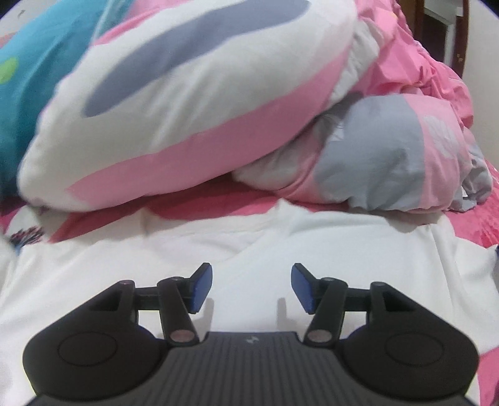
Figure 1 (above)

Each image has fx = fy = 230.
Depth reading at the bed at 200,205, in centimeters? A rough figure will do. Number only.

29

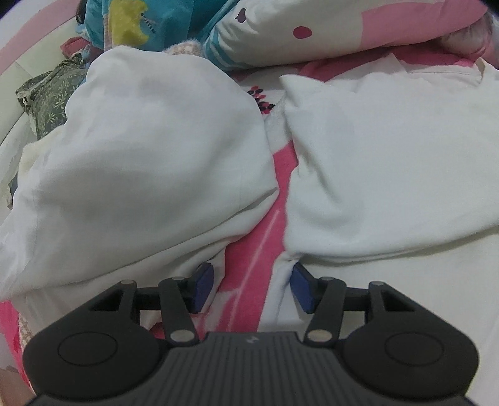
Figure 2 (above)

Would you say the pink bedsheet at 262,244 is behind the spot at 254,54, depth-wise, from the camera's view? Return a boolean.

false

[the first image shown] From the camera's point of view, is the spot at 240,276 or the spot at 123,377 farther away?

spot at 240,276

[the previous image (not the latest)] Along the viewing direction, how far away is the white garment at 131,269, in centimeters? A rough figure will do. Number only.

22

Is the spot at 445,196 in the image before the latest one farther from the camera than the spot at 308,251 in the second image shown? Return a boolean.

true

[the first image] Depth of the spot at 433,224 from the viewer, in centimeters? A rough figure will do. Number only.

26

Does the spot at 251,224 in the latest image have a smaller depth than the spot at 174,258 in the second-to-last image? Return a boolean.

true

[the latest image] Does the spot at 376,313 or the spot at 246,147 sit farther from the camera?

spot at 246,147

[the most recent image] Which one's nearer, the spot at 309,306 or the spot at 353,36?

spot at 309,306

